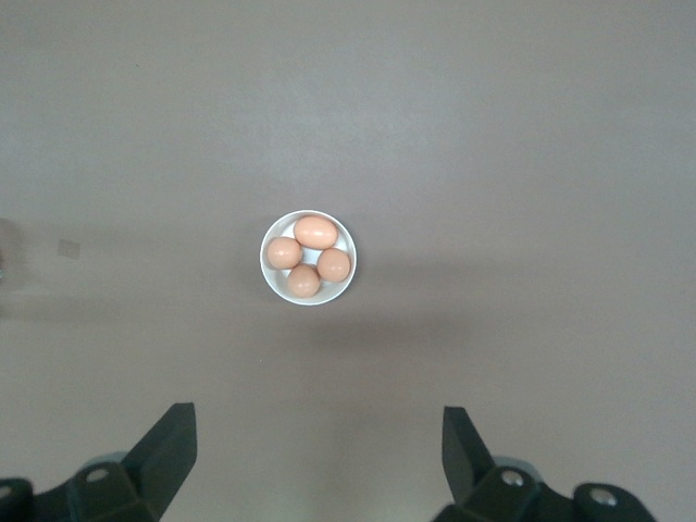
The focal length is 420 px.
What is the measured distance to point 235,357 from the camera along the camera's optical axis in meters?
0.59

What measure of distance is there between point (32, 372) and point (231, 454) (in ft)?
1.02

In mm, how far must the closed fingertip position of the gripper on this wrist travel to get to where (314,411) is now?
467

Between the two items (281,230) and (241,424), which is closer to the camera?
(281,230)

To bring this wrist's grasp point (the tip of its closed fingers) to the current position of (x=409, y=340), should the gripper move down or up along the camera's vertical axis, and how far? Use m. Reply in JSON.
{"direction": "down", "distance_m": 0.048}

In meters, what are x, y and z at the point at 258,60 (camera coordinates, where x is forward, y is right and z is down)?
(0.526, -0.116, -0.254)

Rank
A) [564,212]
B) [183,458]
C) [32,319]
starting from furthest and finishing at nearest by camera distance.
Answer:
[32,319] > [564,212] > [183,458]

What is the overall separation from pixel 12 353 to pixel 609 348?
84.4 cm

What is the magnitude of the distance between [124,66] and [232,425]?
50.6 centimetres

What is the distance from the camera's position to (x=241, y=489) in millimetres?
626

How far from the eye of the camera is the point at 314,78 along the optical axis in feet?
1.73

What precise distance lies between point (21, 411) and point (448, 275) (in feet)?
2.13

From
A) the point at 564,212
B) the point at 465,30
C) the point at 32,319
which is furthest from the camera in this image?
the point at 32,319

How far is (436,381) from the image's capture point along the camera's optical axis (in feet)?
1.94

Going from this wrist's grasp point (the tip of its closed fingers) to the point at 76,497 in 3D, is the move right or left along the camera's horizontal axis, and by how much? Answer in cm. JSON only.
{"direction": "left", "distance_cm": 5.3}

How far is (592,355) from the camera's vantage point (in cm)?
58.0

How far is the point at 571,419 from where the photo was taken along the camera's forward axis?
1.955 ft

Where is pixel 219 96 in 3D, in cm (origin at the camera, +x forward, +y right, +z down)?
(53.4, -16.8, -21.2)

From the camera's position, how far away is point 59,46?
52.8 centimetres

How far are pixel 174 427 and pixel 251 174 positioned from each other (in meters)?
0.46

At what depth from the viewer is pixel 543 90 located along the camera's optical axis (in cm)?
52.4

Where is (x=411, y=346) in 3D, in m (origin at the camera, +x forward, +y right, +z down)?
(0.583, 0.084, 0.116)

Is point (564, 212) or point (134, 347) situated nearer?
point (564, 212)

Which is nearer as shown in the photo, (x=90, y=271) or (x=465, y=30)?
(x=465, y=30)

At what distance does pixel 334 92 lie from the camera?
20.89 inches

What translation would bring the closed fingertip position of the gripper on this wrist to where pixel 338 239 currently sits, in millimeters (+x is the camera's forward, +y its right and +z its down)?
(386, -5, -90)

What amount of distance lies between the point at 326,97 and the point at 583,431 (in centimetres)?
58.4
